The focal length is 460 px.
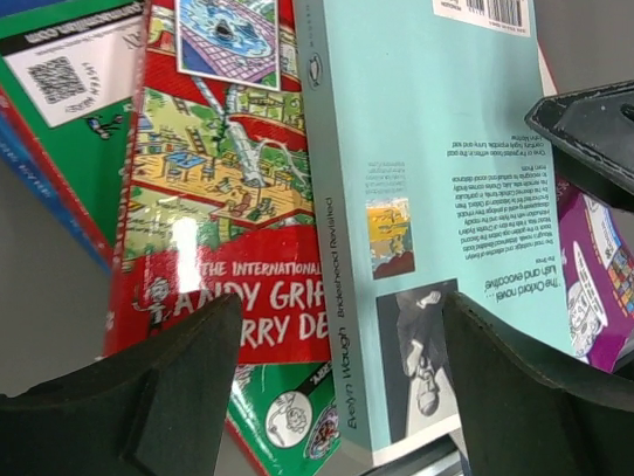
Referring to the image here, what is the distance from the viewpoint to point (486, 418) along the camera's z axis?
0.101m

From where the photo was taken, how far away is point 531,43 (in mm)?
221

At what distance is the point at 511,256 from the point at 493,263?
1.4cm

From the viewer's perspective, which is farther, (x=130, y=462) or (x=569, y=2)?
(x=569, y=2)

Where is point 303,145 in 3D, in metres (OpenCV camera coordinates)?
(-0.005, -0.035, 0.176)

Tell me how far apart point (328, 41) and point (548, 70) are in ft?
0.979

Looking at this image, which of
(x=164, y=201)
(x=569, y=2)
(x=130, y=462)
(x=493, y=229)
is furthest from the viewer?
(x=569, y=2)

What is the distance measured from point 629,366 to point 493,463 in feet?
1.414

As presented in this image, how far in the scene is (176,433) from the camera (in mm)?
94

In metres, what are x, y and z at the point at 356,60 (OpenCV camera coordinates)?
(0.014, -0.065, 0.167)

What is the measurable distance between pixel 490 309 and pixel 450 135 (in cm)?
7.8

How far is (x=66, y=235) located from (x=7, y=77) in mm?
67

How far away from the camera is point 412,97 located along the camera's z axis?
180mm

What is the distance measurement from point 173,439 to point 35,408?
0.042 m

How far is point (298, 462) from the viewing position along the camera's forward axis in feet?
0.614

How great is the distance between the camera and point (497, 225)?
20.2 centimetres

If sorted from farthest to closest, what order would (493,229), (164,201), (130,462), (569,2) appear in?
(569,2) → (493,229) → (164,201) → (130,462)

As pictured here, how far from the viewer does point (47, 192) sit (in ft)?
0.556

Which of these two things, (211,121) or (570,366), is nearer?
(570,366)

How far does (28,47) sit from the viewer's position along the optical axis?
14.3 cm

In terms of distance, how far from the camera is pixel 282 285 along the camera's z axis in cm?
16.9

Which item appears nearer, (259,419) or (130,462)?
(130,462)

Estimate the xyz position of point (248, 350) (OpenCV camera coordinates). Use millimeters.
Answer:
(-24, 39, 160)
